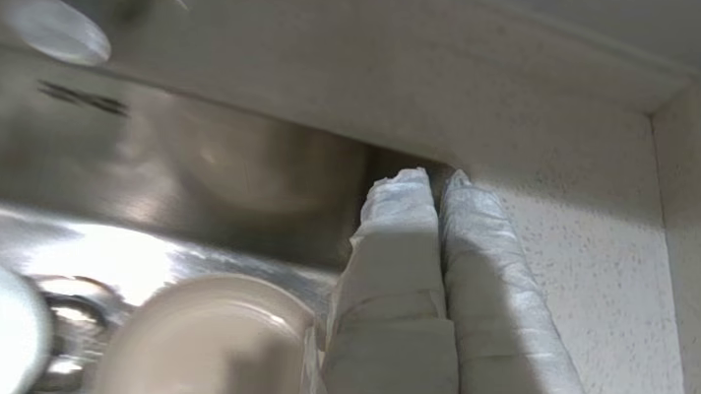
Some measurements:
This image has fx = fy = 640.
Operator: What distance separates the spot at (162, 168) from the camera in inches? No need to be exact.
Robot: 18
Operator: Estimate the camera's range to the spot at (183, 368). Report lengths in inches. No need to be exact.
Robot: 20
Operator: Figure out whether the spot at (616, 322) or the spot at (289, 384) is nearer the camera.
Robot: spot at (616, 322)
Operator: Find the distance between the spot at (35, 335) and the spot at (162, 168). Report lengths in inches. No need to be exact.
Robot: 6
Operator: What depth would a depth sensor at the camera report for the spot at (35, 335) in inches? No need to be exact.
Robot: 18
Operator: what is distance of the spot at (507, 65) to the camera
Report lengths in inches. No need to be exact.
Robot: 18
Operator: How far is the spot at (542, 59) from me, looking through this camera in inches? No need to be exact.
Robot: 18
